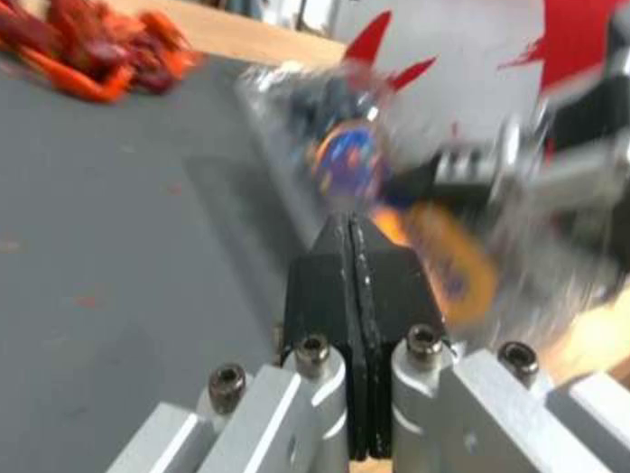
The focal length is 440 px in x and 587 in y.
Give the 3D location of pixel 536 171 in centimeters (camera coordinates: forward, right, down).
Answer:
(17.1, 8.7, -1.9)

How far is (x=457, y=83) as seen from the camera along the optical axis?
0.354 meters

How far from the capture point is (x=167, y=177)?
0.260 m

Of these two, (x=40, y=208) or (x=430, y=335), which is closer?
(x=430, y=335)

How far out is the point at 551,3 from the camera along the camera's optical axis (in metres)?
0.293

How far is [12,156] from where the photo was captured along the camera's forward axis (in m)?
0.227

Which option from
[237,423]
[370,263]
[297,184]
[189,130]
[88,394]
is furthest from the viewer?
[189,130]

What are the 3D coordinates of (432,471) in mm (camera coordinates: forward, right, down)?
(89, 23, 35)

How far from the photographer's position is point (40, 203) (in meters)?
0.208

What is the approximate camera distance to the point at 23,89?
0.281 metres

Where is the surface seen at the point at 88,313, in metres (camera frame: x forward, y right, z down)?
(0.171, -0.088, 0.022)

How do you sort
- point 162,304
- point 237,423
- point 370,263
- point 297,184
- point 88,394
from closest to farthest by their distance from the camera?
point 237,423
point 370,263
point 88,394
point 162,304
point 297,184

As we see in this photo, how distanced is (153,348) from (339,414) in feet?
0.344

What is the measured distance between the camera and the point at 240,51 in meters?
0.521

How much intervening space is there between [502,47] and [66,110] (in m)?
0.309

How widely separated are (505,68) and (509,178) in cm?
17.8

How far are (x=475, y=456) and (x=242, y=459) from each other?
0.124ft

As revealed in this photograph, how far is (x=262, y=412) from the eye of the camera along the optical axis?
0.075 m

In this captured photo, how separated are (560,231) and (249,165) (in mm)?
195

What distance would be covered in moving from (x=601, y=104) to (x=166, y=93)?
0.303 meters

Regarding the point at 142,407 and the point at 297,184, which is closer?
the point at 142,407

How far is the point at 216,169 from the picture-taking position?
28.7cm

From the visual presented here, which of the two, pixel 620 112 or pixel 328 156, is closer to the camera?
pixel 620 112
